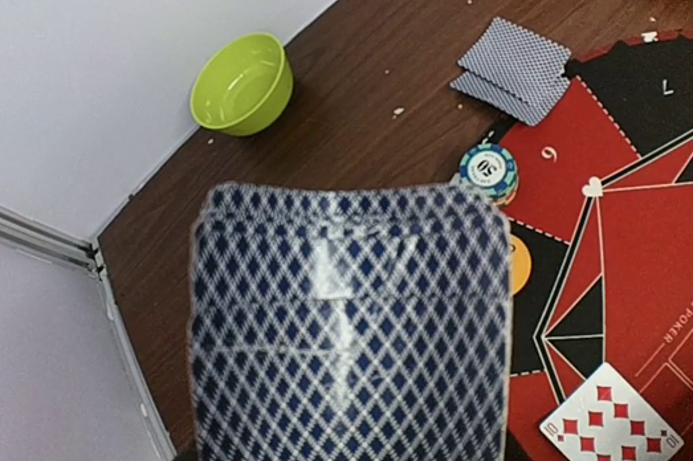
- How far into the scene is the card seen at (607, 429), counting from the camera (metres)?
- 0.219 metres
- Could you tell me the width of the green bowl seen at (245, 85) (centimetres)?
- 10.9 centimetres
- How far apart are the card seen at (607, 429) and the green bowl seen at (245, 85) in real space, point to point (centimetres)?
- 45.0 centimetres
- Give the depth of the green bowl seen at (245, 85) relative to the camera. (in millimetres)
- 465 millimetres
